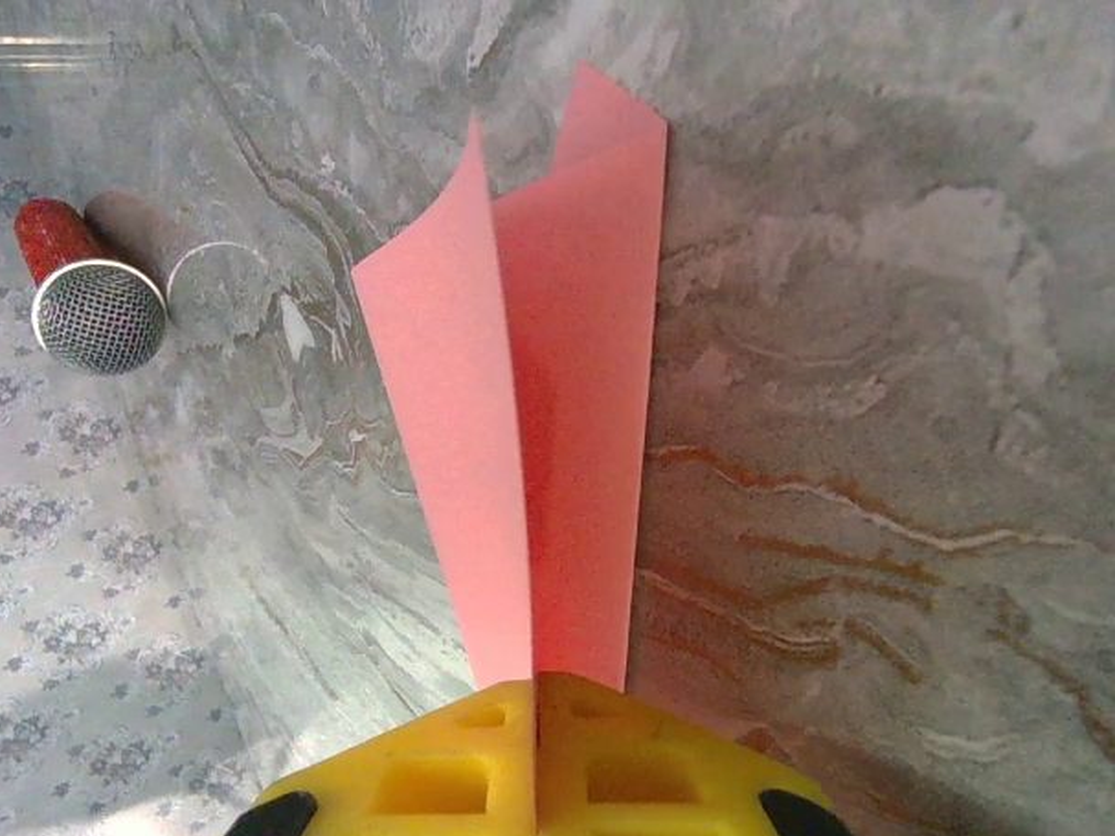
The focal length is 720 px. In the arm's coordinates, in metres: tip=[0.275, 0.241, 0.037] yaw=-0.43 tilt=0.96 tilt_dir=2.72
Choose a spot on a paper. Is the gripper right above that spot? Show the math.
Paper: pixel (546, 406)
Where the gripper would land: (658, 645)
Offset right in the image: about -0.019 m
Offset up in the image: about 0.033 m
Image right, in the arm's axes = (cos(yaw), sin(yaw)) = (cos(-0.43), sin(-0.43)) = (0.909, -0.417)
Image up, in the arm's axes = (-sin(yaw), cos(yaw)) = (0.417, 0.909)
Move = offset right * image right + offset up * image up = -0.019 * (0.909, -0.417) + 0.033 * (0.417, 0.909) = (-0.004, 0.038) m
Target = tip + move = (0.275, 0.241) + (-0.004, 0.038) = (0.271, 0.279) m
Length of the move = sqrt((-0.004)^2 + 0.038^2) = 0.038 m
Lined up (within 0.02 m)? 0.038 >= 0.02, so no
